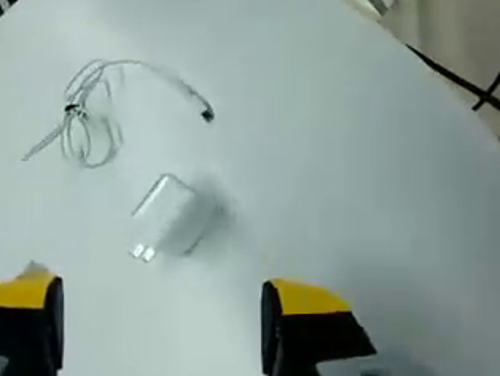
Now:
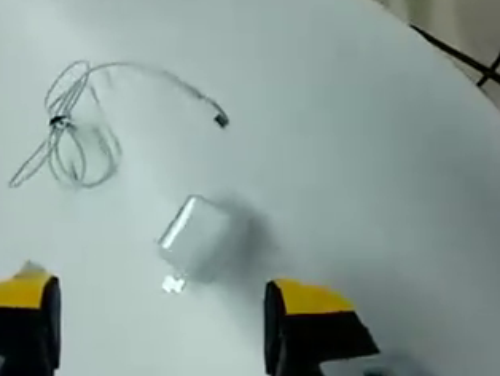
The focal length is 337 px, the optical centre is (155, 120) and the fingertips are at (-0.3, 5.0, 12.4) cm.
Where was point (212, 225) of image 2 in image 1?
[180, 200]
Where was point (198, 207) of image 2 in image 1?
[169, 185]
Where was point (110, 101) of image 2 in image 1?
[119, 94]
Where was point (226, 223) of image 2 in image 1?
[193, 200]
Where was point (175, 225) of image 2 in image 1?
[148, 198]
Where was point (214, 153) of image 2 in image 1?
[200, 144]
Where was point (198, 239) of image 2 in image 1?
[166, 212]
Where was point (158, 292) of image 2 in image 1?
[136, 262]
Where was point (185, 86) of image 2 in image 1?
[182, 84]
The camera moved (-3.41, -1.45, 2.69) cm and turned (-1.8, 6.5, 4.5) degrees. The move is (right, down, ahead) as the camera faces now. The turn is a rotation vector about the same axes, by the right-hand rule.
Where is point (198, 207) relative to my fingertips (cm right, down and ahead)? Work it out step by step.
In image 1: (169, 185)
Lens distortion: small
Corrected for the turn = (169, 185) rotated by (1.8, -6.5, -4.5) degrees = (135, 174)
Shift in x = 135 - 198 = -63 px
Pixels from centre = 135 - 155 = -20 px
Depth = (focal length * move right - pixels from centre * move ahead) / shift = (337 * (-3.41) - (-20) * 2.69) / (-63) = (-1149.17 - (-53.8)) / (-63) = -1095.37 / (-63) = 17.4 cm
Right of the camera ~ 2.3 cm
Down from the camera ~ 4.7 cm
Offset = (right, down, depth) - fingertips = (2.3, 4.7, 17.4) - (-0.3, 5.0, 12.4) = (2.6, -0.3, 5.0) cm
If I closed now, would that point be between the fingertips? no
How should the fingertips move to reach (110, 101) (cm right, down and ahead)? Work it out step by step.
In image 1: (119, 94)
Lens distortion: small
Corrected for the turn = (119, 94) rotated by (1.8, -6.5, -4.5) degrees = (77, 87)
Shift in x = 77 - 110 = -33 px
Pixels from centre = 77 - 155 = -78 px
Depth = (focal length * move right - pixels from centre * move ahead) / shift = (337 * (-3.41) - (-78) * 2.69) / (-33) = (-1149.17 - (-209.82)) / (-33) = -939.35 / (-33) = 28.5 cm
Right of the camera = (x - centre x) * depth / focal length = (110 - 155) * 28.5 / 337 = -3.8 cm
Down from the camera = (y - centre y) * depth / focal length = (101 - 120) * 28.5 / 337 = -1.6 cm
Offset = (right, down, depth) - fingertips = (-3.8, -1.6, 28.5) - (-0.3, 5.0, 12.4) = (-3.5, -6.6, 16.1) cm
If I closed now, would that point be between the fingertips? no
